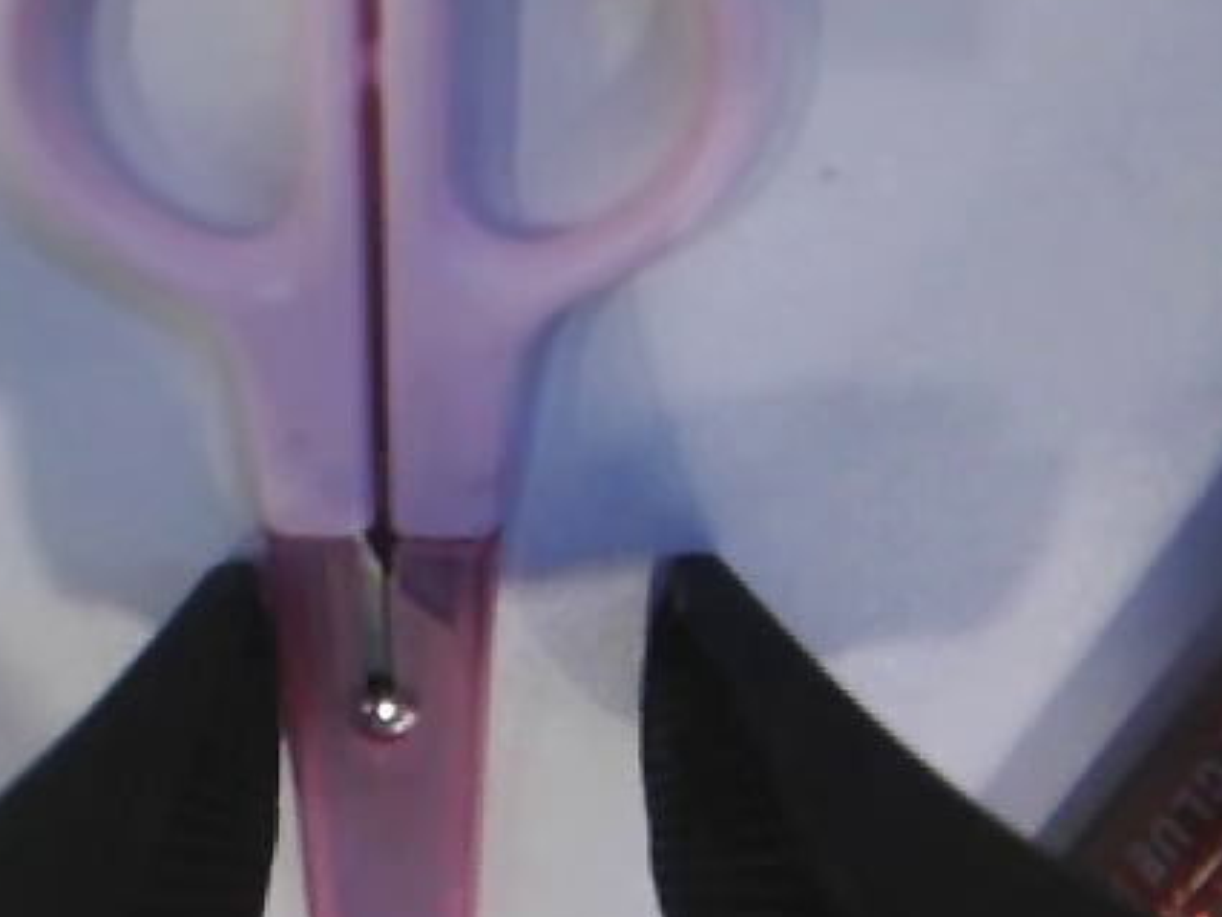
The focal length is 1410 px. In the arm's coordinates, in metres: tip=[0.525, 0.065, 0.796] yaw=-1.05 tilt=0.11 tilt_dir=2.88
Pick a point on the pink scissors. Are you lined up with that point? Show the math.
Pink scissors: pixel (389, 392)
Spot straight below the gripper: (452, 601)
Gap right in the picture ~ -0.005 m
Gap up in the picture ~ 0.024 m
Picture right, in the arm's axes = (cos(yaw), sin(yaw)) = (cos(-1.05), sin(-1.05)) = (0.498, -0.867)
Picture up, in the arm's axes = (-sin(yaw), cos(yaw)) = (0.867, 0.498)
Move = gap right * picture right + gap up * picture up = -0.005 * (0.498, -0.867) + 0.024 * (0.867, 0.498) = (0.018, 0.016) m
New position = tip + move = (0.525, 0.065) + (0.018, 0.016) = (0.543, 0.081) m
Distance to move = sqrt(0.018**2 + 0.016**2) = 0.024 m
Lined up (within 0.02 m)? 0.024 >= 0.02, so no
